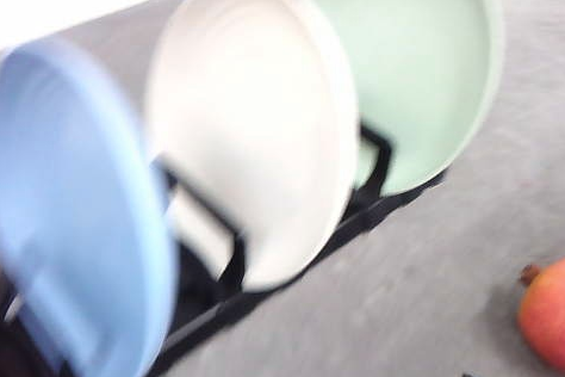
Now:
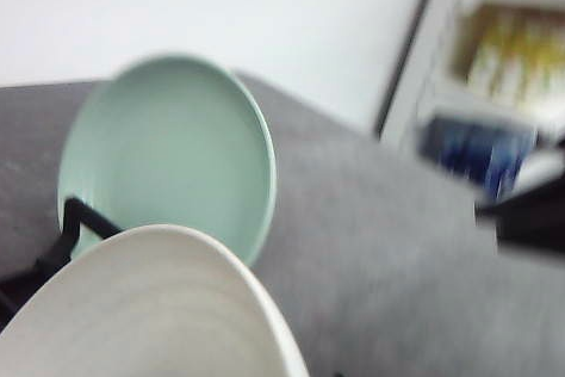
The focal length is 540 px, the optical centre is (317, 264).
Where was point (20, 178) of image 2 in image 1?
hidden
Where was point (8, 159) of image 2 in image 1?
hidden
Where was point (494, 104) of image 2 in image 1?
out of view
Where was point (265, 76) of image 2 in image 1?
out of view
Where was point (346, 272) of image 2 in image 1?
[547, 136]
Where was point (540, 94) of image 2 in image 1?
out of view
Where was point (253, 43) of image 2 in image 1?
out of view
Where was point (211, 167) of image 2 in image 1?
[422, 50]
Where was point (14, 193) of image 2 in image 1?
hidden
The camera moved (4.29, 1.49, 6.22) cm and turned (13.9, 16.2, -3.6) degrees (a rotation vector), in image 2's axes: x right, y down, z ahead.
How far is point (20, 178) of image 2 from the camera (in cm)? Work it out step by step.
Match in image 1: hidden, so can't triangulate
Depth ≈ 54.9 cm
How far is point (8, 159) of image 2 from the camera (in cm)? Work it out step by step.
Match in image 1: hidden, so can't triangulate
Depth ≈ 56.9 cm
